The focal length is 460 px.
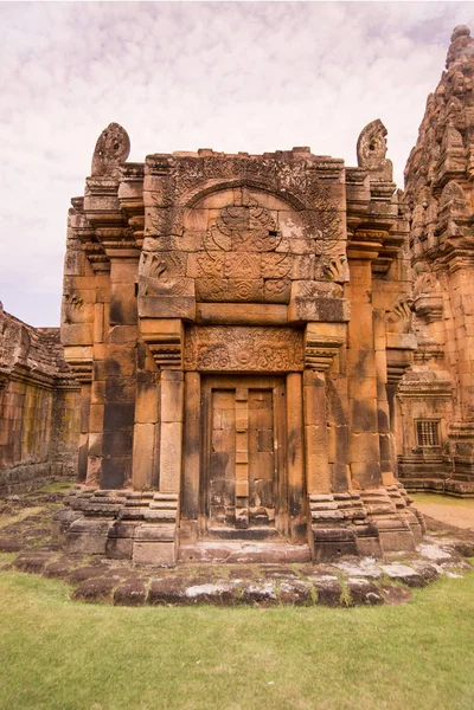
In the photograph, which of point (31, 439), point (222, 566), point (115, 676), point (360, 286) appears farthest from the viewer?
point (31, 439)

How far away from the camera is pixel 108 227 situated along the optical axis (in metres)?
6.48

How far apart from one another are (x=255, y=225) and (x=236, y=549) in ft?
13.3

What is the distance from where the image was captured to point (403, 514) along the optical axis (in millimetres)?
6508

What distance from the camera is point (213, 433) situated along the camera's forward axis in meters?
6.15

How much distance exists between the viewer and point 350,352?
6.59 metres

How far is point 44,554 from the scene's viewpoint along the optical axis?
5.75m

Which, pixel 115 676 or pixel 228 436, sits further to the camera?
pixel 228 436

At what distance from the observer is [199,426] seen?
6016 mm

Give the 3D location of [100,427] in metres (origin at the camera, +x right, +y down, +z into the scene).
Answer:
(-2.02, 1.08, 6.74)

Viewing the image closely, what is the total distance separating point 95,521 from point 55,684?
277 cm

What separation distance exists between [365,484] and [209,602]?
113 inches

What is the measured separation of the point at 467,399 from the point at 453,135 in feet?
30.5

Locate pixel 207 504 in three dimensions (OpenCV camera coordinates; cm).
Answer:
(-38, 197, 600)

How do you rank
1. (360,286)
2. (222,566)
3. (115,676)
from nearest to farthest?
(115,676)
(222,566)
(360,286)

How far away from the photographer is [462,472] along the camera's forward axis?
1373cm

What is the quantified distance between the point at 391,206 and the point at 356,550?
4656 mm

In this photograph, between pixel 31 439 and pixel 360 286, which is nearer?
pixel 360 286

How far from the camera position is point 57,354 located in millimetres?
15633

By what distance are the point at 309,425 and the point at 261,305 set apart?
5.45ft

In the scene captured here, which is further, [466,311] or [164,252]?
[466,311]

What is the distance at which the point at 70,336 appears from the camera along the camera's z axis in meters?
7.03

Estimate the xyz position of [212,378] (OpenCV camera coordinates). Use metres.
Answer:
(-0.33, 0.31, 6.21)
